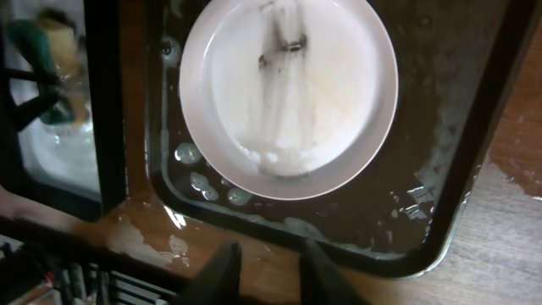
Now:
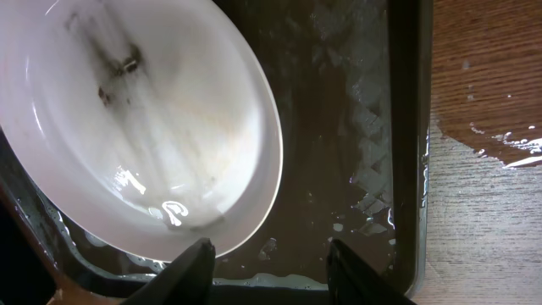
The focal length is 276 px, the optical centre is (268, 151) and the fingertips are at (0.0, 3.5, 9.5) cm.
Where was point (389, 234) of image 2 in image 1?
[427, 221]
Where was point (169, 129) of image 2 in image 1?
[300, 99]
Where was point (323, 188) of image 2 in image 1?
[393, 174]
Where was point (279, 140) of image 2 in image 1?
[386, 132]
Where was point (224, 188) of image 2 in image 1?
[319, 153]
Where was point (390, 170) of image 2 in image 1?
[445, 175]
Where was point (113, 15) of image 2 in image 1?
[299, 11]
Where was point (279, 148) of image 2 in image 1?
[382, 138]
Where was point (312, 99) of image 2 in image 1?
[411, 109]
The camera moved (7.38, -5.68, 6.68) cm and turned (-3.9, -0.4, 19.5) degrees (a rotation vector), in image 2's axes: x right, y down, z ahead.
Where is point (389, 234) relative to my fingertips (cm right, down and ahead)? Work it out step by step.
Same point in image 1: (427, 221)
Lens distortion: small
Without the rotation = (427, 221) rotated by (3.9, 0.4, -19.5) degrees = (439, 145)
Shift in y = 145 − 234 = -89 px
Pixels from centre = 145 − 151 = -6 px
Depth = (focal length × move down − pixels from centre × move ahead) ÷ shift = (276 × (-5.68) − (-6) × 6.68) ÷ (-89) = (-1567.68 − (-40.08)) ÷ (-89) = -1527.6 ÷ (-89) = 17.2 cm
Right of the camera = (x − centre x) × depth ÷ focal length = (389 − 268) × 17.2 ÷ 276 = 7.5 cm
Down from the camera = (y − centre y) × depth ÷ focal length = (234 − 151) × 17.2 ÷ 276 = 5.2 cm
Offset = (right, down, depth) − fingertips = (7.5, 5.2, 17.2) − (0.0, 3.5, 9.5) = (7.5, 1.7, 7.7) cm
Is that point where the fingertips would close? no
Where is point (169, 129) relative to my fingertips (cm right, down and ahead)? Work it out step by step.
Same point in image 1: (300, 99)
Lens distortion: small
Without the rotation = (300, 99) rotated by (3.9, 0.4, -19.5) degrees = (280, 71)
Shift in x = 280 − 169 = 111 px
Pixels from centre = 280 − 268 = 12 px
Depth = (focal length × move right − pixels from centre × move ahead) ÷ shift = (276 × 7.38 − 12 × 6.68) ÷ 111 = (2036.88 − 80.16) ÷ 111 = 1956.72 ÷ 111 = 17.6 cm
Right of the camera = (x − centre x) × depth ÷ focal length = (169 − 268) × 17.6 ÷ 276 = -6.3 cm
Down from the camera = (y − centre y) × depth ÷ focal length = (129 − 151) × 17.6 ÷ 276 = -1.4 cm
Offset = (right, down, depth) − fingertips = (-6.3, -1.4, 17.6) − (0.0, 3.5, 9.5) = (-6.3, -4.9, 8.1) cm
Is that point where the fingertips would close? no
